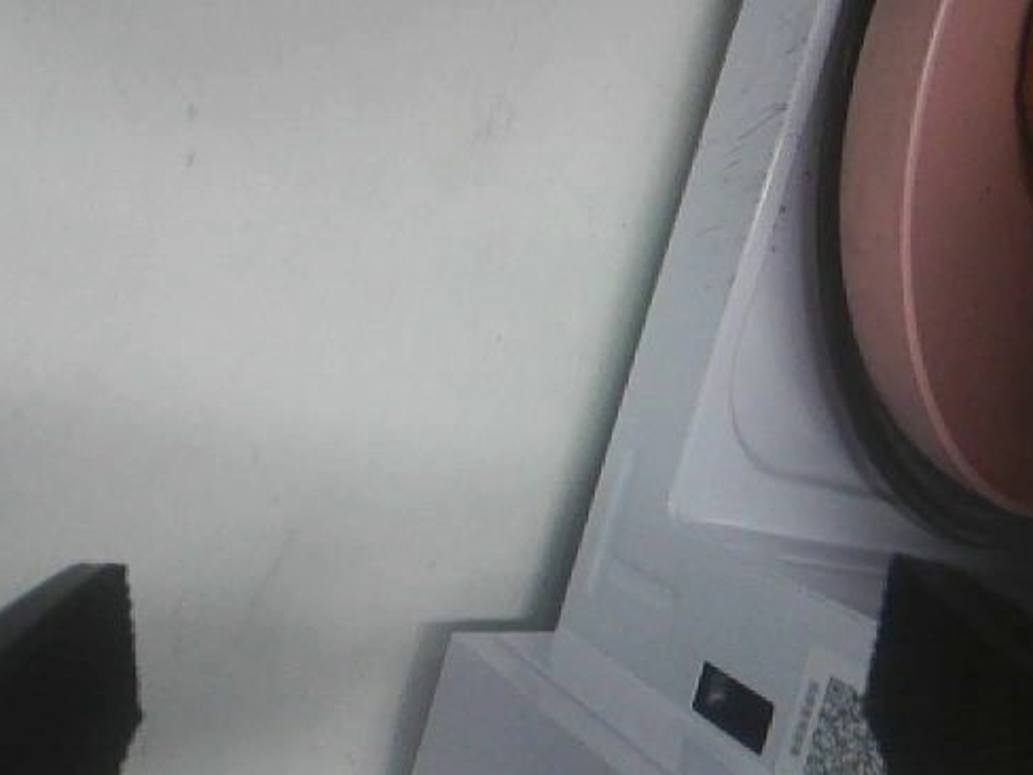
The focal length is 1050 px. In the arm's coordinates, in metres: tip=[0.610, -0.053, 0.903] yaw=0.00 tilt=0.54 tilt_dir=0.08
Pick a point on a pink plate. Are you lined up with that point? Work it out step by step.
Pink plate: pixel (1023, 363)
Spot straight below the gripper: (156, 323)
Offset right in the image ≈ 0.235 m
Offset up in the image ≈ -0.030 m
Image right, in the arm's axes = (cos(yaw), sin(yaw)) = (cos(0.00), sin(0.00)) = (1.000, 0.000)
Image up, in the arm's axes = (-sin(yaw), cos(yaw)) = (0.000, 1.000)
Move = offset right × image right + offset up × image up = 0.235 × (1.000, 0.000) + (-0.030) × (0.000, 1.000) = (0.235, -0.030) m
Target = tip + move = (0.610, -0.053) + (0.235, -0.030) = (0.845, -0.083) m
Length of the move = √(0.235² + (-0.030)²) = 0.237 m
Lined up (within 0.02 m)? 0.237 ≥ 0.02, so no
